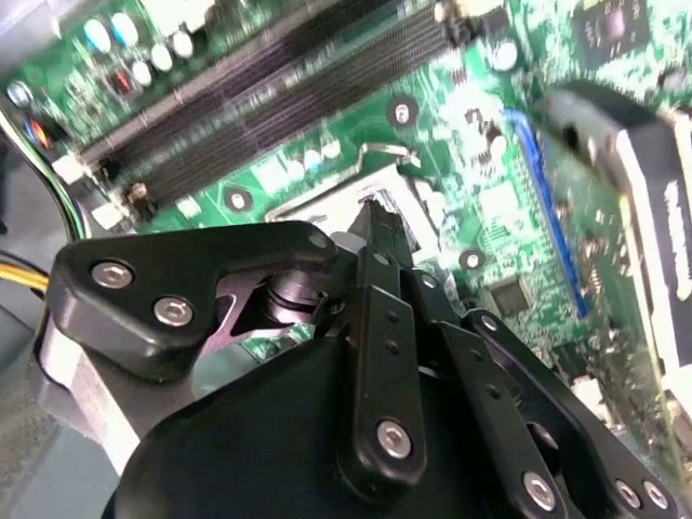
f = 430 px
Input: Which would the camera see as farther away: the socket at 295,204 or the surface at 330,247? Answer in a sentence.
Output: The more distant is the socket at 295,204.
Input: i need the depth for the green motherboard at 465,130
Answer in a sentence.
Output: That's 16.1 centimetres.
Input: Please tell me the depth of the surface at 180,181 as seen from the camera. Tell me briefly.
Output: About 17.1 centimetres.
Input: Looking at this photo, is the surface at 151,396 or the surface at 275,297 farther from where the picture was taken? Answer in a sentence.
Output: The surface at 275,297 sits farther back.
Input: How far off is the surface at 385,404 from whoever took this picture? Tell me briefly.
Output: About 6.9 centimetres from the camera.
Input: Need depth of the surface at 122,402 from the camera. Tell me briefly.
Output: Depth: 6.6 centimetres.
